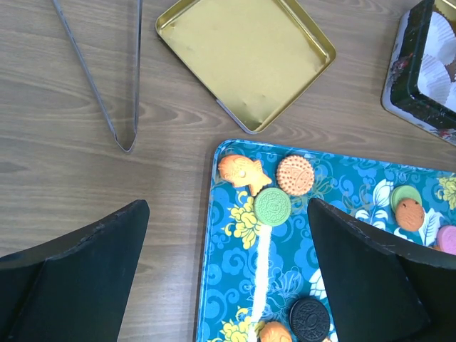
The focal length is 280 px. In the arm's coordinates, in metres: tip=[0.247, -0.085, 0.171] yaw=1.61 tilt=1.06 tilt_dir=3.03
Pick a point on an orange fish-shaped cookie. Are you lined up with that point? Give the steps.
Orange fish-shaped cookie: pixel (239, 170)
Going straight down, the gripper lands at: (191, 212)
Error right in the image ≈ 0.050 m
Error up in the image ≈ 0.045 m
Image right, in the arm's axes = (cos(yaw), sin(yaw)) = (cos(1.61), sin(1.61)) = (-0.039, 0.999)
Image up, in the arm's axes = (-sin(yaw), cos(yaw)) = (-0.999, -0.039)
Move = error right × image right + error up × image up = 0.050 × (-0.039, 0.999) + 0.045 × (-0.999, -0.039) = (-0.047, 0.048) m
New position = tip + move = (0.247, -0.085) + (-0.047, 0.048) = (0.200, -0.037) m
Distance to move = √((-0.047)² + 0.048²) = 0.067 m
Lined up (within 0.02 m)? 0.067 ≥ 0.02, so no
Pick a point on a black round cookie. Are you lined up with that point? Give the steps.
Black round cookie: pixel (309, 316)
Going straight down, the gripper lands at: (191, 212)
Error right in the image ≈ 0.130 m
Error up in the image ≈ -0.114 m
Image right, in the arm's axes = (cos(yaw), sin(yaw)) = (cos(1.61), sin(1.61)) = (-0.039, 0.999)
Image up, in the arm's axes = (-sin(yaw), cos(yaw)) = (-0.999, -0.039)
Move = error right × image right + error up × image up = 0.130 × (-0.039, 0.999) + (-0.114) × (-0.999, -0.039) = (0.109, 0.134) m
New position = tip + move = (0.247, -0.085) + (0.109, 0.134) = (0.356, 0.049) m
Distance to move = √(0.109² + 0.134²) = 0.173 m
Lined up (within 0.02 m)? 0.173 ≥ 0.02, so no
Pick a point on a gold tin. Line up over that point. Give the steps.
Gold tin: pixel (257, 53)
Going straight down, the gripper lands at: (191, 212)
Error right in the image ≈ 0.079 m
Error up in the image ≈ 0.199 m
Image right, in the arm's axes = (cos(yaw), sin(yaw)) = (cos(1.61), sin(1.61)) = (-0.039, 0.999)
Image up, in the arm's axes = (-sin(yaw), cos(yaw)) = (-0.999, -0.039)
Move = error right × image right + error up × image up = 0.079 × (-0.039, 0.999) + 0.199 × (-0.999, -0.039) = (-0.202, 0.071) m
New position = tip + move = (0.247, -0.085) + (-0.202, 0.071) = (0.045, -0.014) m
Distance to move = √((-0.202)² + 0.071²) = 0.214 m
Lined up already (within 0.02 m)? 0.214 ≥ 0.02, so no
